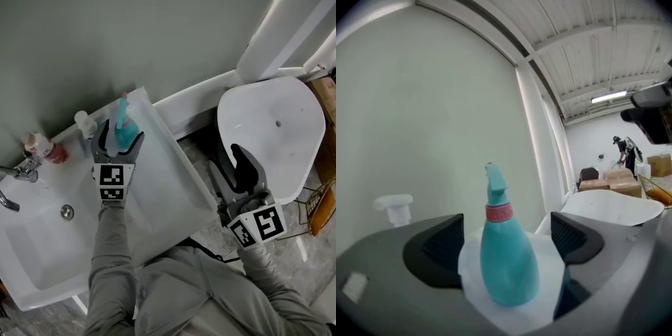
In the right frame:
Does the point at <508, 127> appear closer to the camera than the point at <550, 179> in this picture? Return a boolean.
true
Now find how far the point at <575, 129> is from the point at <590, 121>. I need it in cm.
67.1 cm
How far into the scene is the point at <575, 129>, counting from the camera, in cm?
309.4 cm
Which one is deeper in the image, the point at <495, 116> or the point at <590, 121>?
the point at <590, 121>
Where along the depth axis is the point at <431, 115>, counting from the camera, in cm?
28.3 cm
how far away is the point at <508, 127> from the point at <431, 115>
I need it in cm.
48.1 cm
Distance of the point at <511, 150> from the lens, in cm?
63.5 cm
